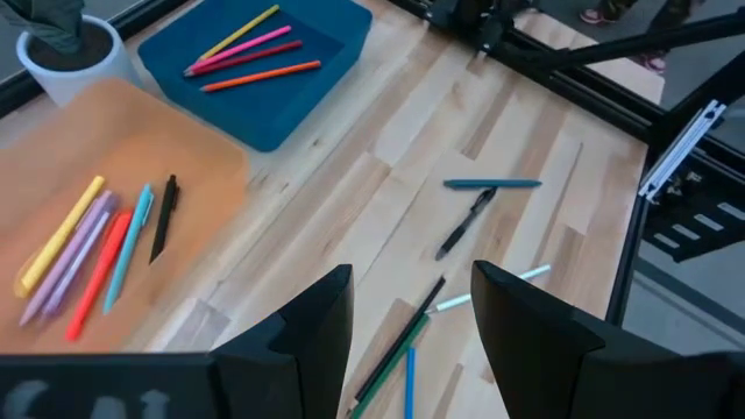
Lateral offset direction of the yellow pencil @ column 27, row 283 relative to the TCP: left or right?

Left.

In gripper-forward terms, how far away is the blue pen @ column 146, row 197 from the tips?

0.293 meters.

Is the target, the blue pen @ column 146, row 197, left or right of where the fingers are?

Left.

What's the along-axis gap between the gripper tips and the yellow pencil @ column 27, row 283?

0.210 meters.

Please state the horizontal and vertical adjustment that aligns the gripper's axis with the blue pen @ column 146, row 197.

Left 0.263 meters / down 0.068 meters.

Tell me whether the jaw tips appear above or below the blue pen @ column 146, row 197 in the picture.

Below.

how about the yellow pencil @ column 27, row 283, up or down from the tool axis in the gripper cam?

Down.

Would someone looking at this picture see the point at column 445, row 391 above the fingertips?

No.

